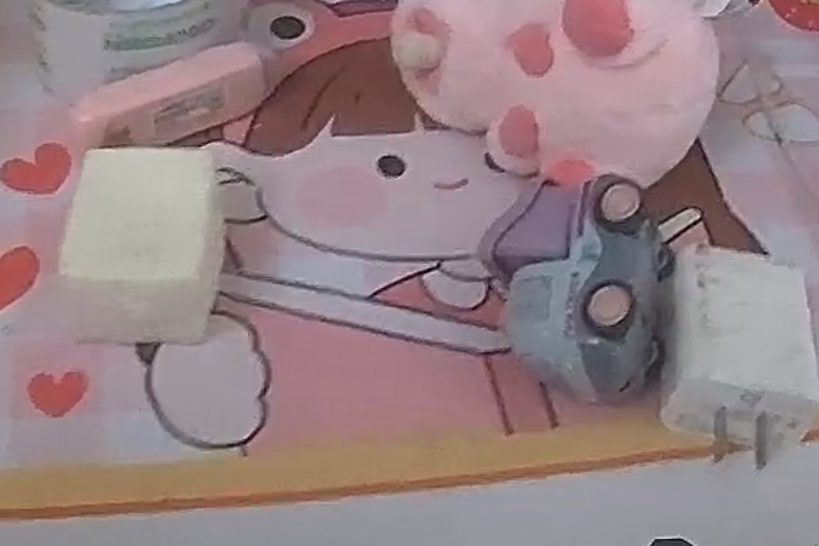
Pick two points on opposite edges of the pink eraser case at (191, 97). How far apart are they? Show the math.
Actual span ≈ 7.1 cm
Edge pixels: (69, 140), (267, 71)
Span in pixels = sqrt((267 - 69)^2 + (140 - 71)^2) = 210 px
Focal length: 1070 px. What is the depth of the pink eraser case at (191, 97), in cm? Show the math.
Depth = focal length * actual span / span in pixels = 1070 * 7.1 / 210 = 36.2 cm
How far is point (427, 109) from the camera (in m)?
0.358
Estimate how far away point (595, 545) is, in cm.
26.8
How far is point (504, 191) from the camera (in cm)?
34.8
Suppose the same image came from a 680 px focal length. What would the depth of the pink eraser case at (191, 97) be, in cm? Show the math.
Depth = focal length * actual span / span in pixels = 680 * 7.1 / 210 = 23.0 cm
